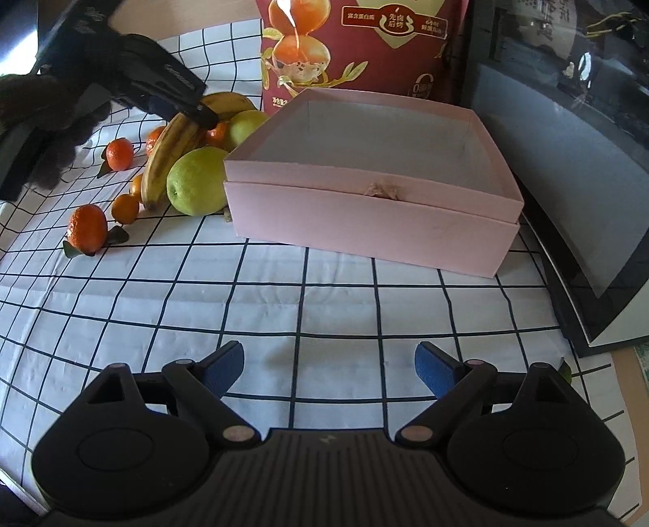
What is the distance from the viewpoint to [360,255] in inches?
8.22

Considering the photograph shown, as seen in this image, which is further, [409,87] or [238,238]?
[409,87]

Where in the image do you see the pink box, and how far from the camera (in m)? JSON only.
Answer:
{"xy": [365, 219], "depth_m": 0.186}

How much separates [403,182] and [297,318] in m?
0.100

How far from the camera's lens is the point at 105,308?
6.93 inches

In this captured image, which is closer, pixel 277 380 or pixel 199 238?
pixel 277 380

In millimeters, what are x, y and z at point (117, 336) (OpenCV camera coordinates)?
(-138, 41, 161)

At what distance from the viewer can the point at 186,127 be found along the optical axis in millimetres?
232

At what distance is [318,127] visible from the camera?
32.5 centimetres

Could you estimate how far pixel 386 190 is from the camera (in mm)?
170

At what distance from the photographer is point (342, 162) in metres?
0.296

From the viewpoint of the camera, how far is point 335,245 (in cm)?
20.7

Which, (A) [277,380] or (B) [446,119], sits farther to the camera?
(B) [446,119]

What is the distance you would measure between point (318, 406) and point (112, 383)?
0.322ft

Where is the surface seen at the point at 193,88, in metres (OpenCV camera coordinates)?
(-0.098, -0.134, 0.173)

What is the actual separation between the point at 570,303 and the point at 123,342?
0.295 metres

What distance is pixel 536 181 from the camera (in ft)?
0.679

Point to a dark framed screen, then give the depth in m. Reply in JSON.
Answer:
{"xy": [568, 183], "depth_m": 0.165}

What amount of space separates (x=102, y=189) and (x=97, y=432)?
376 mm
